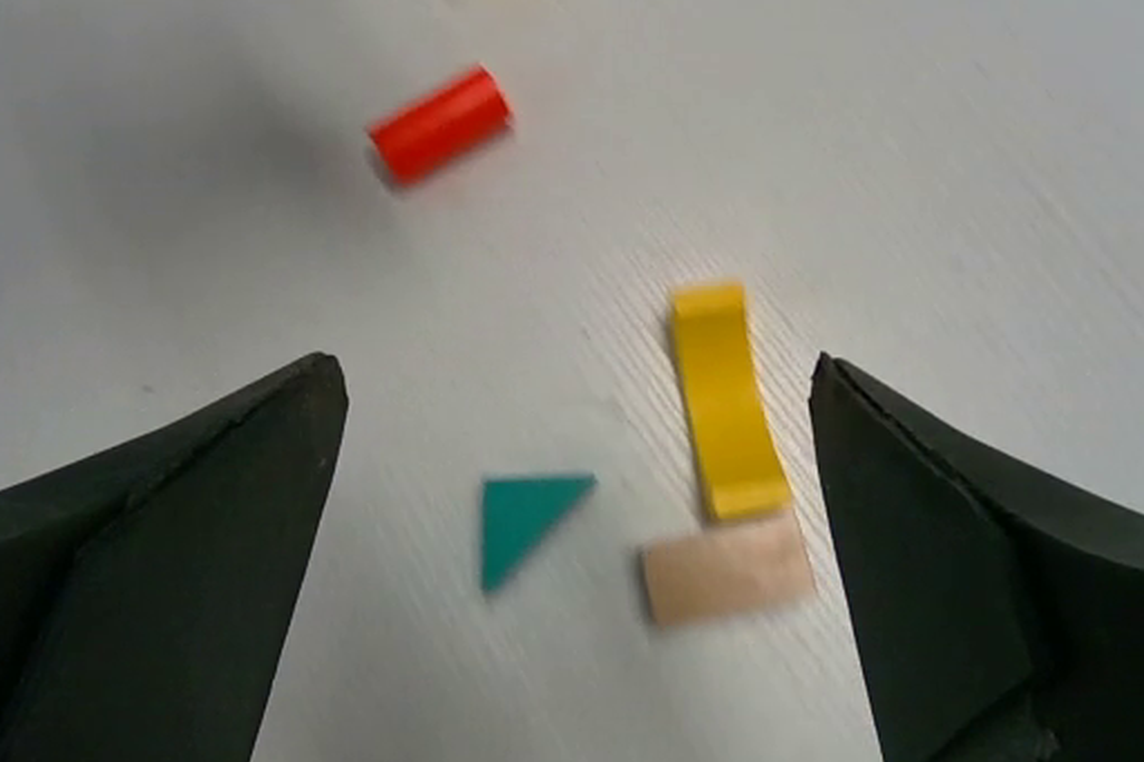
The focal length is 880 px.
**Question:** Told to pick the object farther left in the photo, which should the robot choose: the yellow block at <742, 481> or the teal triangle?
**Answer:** The teal triangle

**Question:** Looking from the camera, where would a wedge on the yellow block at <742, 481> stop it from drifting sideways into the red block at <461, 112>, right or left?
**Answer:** Left

